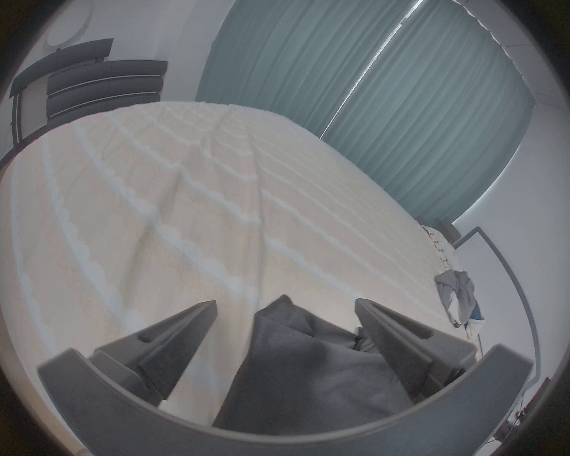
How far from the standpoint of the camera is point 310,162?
472mm

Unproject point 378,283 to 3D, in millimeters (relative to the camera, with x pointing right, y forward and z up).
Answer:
(170, 243, -99)

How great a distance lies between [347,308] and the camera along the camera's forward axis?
0.578 ft

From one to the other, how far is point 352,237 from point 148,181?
34.0 centimetres

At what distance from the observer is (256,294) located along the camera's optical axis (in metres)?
0.13

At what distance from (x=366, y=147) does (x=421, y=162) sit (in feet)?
1.80

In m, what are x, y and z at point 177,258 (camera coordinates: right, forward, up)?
(-0.093, 0.116, -0.026)

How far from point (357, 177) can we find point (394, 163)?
852 mm

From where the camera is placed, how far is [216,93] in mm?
1301

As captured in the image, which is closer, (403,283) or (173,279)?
(173,279)

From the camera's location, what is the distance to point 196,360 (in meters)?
0.08

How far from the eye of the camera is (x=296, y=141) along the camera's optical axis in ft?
1.92

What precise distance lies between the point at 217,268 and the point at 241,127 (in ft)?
1.39

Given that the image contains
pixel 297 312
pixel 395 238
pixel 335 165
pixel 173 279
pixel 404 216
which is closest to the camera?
pixel 173 279

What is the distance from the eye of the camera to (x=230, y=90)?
49.06 inches

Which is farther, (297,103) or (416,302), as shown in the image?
(297,103)

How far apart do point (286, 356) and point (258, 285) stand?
0.217ft

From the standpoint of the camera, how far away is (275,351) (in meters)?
0.10

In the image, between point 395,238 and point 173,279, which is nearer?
point 173,279

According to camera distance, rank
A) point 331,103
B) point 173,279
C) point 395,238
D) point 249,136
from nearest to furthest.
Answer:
point 173,279
point 249,136
point 395,238
point 331,103

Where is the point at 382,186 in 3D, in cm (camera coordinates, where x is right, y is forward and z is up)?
(96.3, 133.7, 41.3)

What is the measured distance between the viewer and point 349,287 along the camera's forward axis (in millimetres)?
201

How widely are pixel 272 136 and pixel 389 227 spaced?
0.51 metres
